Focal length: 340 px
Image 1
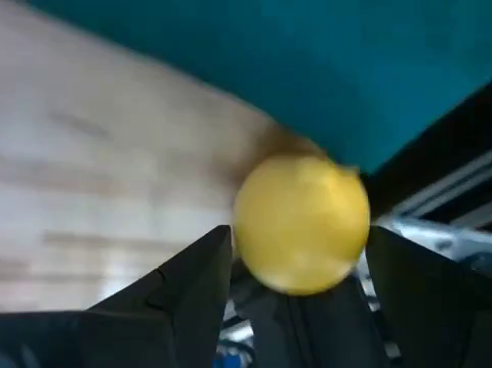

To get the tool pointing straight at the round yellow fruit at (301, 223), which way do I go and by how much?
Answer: 4mm left; 13mm up
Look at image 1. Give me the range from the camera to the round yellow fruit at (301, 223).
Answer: 93mm
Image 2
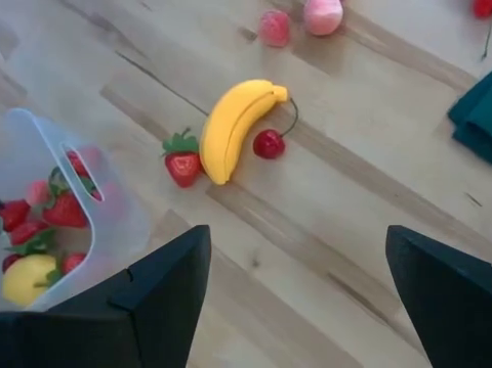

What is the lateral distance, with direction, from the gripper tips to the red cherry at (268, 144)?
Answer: 18mm left
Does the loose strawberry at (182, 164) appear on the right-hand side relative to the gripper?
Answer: no
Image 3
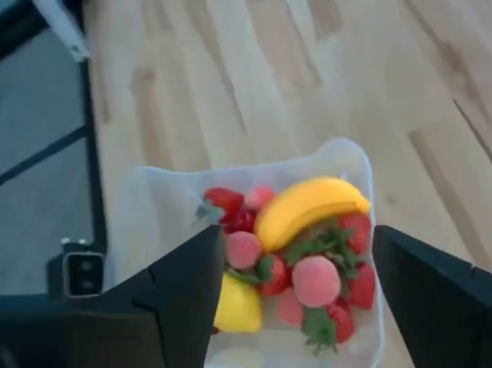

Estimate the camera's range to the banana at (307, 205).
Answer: 254mm
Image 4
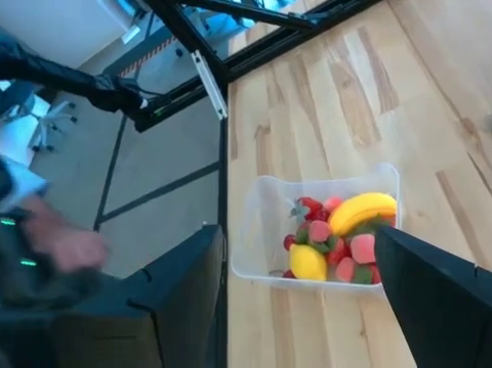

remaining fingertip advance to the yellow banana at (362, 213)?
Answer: 271mm
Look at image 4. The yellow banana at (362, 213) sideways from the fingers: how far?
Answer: 92mm right
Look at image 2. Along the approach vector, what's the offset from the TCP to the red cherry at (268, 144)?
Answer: 167mm
